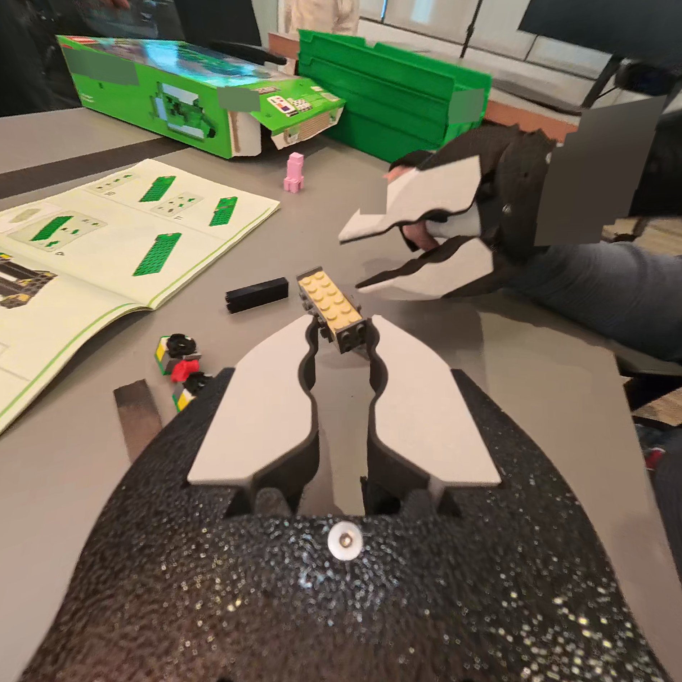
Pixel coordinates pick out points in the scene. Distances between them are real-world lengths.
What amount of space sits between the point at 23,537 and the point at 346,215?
362 mm

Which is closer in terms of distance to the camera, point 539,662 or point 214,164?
point 539,662

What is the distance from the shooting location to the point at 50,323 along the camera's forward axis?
17.4 centimetres

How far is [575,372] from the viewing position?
24.6 cm

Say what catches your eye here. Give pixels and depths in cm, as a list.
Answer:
- table (427, 330): 24.9 cm
- opened green cardboard lego box (176, 102): 37.1 cm
- black rectangular lego bar (257, 294): 22.5 cm
- green plastic bin (393, 91): 43.3 cm

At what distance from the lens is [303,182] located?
0.383m

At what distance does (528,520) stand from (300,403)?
5.7 centimetres

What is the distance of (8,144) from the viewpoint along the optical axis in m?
0.330

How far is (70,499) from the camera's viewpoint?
0.134 meters

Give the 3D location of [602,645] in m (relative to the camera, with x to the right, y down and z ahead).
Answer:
(0.036, 0.042, 0.040)

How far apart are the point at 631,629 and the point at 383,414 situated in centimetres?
5.3

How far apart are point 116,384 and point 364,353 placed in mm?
158

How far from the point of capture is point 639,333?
0.885 feet

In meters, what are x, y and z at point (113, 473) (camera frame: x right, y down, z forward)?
(-0.111, 0.065, 0.144)

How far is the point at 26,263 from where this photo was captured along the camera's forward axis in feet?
0.665

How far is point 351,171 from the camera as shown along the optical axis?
1.478 ft

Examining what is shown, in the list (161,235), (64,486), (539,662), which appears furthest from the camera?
(161,235)

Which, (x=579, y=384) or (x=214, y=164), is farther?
(x=214, y=164)
